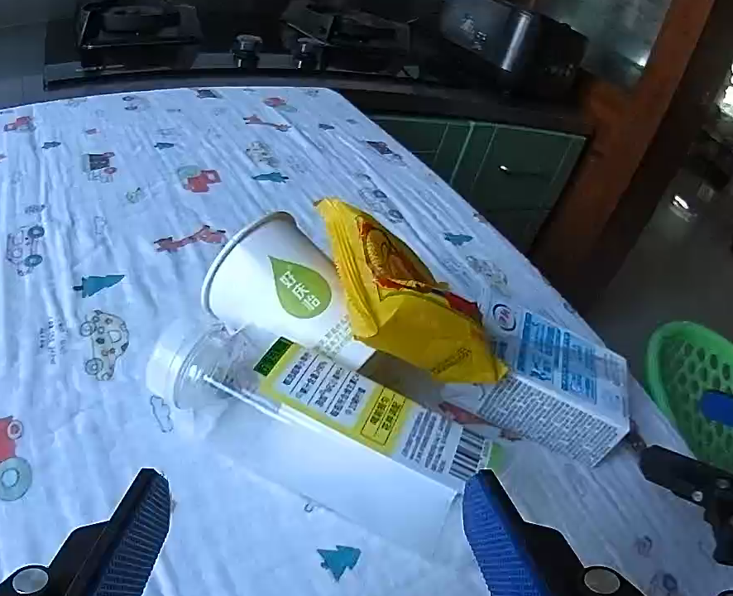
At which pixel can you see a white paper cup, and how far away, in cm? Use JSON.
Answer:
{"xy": [285, 296], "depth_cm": 22.8}

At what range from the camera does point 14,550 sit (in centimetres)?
15.3

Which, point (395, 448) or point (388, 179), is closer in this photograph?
point (395, 448)

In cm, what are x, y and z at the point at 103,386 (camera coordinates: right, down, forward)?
(-13.0, 4.3, 22.7)

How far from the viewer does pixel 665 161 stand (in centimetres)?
109.9

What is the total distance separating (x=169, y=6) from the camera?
717mm

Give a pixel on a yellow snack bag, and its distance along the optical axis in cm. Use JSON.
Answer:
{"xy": [396, 300], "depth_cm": 19.5}

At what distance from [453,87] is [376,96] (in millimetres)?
211

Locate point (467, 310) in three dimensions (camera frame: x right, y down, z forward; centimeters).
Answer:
(4.4, 0.5, 21.9)

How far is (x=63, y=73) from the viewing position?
55.1 cm

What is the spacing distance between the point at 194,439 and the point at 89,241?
169 millimetres

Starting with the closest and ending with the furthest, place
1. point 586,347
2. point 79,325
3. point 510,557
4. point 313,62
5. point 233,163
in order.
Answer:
point 510,557, point 79,325, point 586,347, point 233,163, point 313,62

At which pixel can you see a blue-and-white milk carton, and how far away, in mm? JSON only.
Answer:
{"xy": [553, 383], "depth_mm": 261}

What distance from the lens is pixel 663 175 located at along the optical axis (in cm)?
115.2

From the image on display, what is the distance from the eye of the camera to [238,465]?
0.717 ft

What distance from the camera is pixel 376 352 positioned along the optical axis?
23.1 cm

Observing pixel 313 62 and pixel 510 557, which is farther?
pixel 313 62

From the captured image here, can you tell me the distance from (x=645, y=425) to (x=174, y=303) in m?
0.325

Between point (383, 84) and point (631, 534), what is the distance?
29.14 inches

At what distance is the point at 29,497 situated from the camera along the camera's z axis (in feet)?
0.567

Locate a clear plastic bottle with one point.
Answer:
(313, 412)
